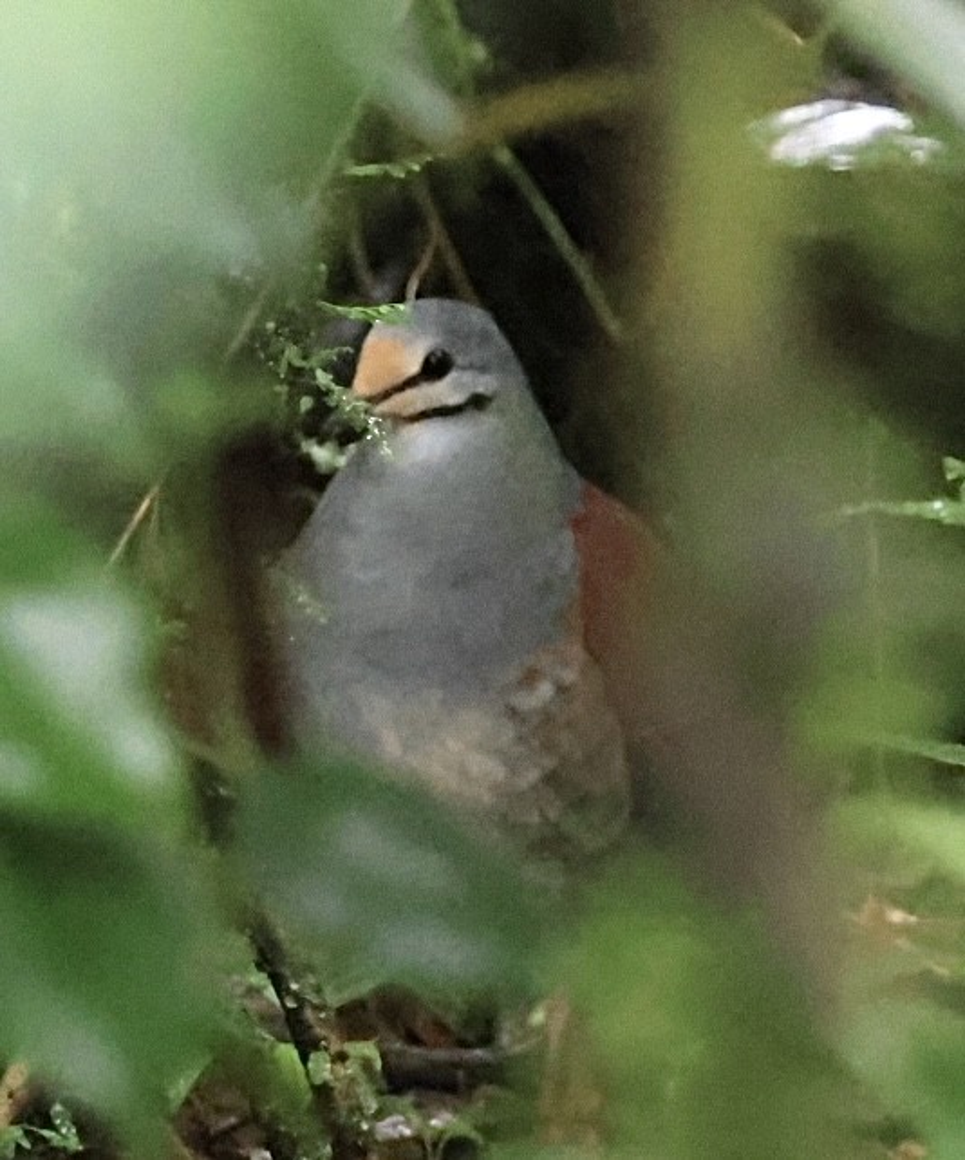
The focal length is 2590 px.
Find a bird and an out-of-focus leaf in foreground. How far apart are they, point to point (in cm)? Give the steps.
Bird: pixel (463, 597), depth ≈ 69.7 cm
Out-of-focus leaf in foreground: pixel (384, 884), depth ≈ 47.3 cm
Gap in the image plane ≈ 5.3 cm
Depth gap = 69.7 - 47.3 = 22.4 cm
Distance = sqrt(gap in the image plane^2 + depth gap^2) = sqrt(5.3^2 + 22.4^2) = 23.0 cm
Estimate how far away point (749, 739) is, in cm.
55.4
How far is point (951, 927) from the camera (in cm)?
55.1
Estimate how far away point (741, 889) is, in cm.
51.2
